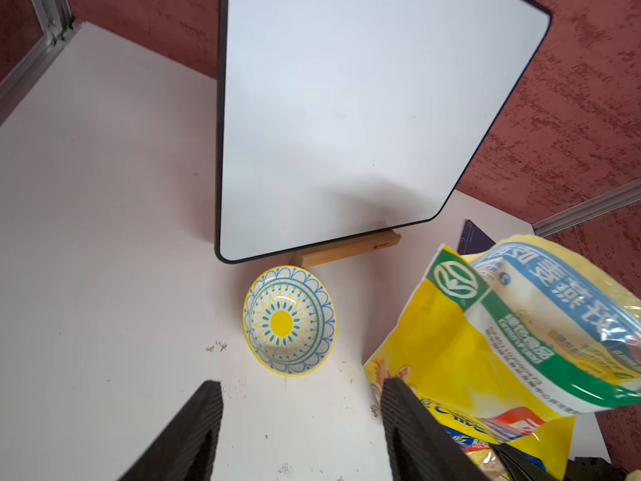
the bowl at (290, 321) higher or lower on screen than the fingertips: higher
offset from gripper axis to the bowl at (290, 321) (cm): 1.6 to the left; 17.4 down
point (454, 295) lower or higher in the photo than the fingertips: higher
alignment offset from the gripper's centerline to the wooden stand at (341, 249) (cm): 5.6 to the right; 10.1 down
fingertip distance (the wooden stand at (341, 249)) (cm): 29.9
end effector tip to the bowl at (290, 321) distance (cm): 27.9
